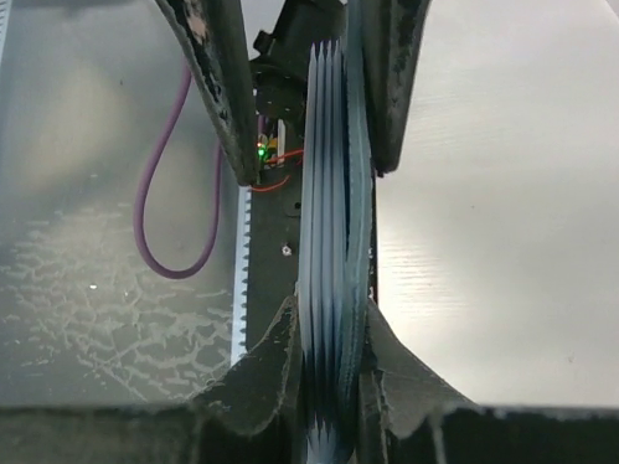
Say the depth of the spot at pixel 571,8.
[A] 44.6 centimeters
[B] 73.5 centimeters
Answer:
[A] 44.6 centimeters
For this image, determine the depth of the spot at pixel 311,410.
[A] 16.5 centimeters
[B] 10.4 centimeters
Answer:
[B] 10.4 centimeters
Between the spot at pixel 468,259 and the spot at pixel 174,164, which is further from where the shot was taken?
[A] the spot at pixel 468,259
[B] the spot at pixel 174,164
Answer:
[B] the spot at pixel 174,164
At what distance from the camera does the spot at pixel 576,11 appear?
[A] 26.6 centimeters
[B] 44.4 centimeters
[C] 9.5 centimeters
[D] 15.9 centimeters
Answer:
[B] 44.4 centimeters
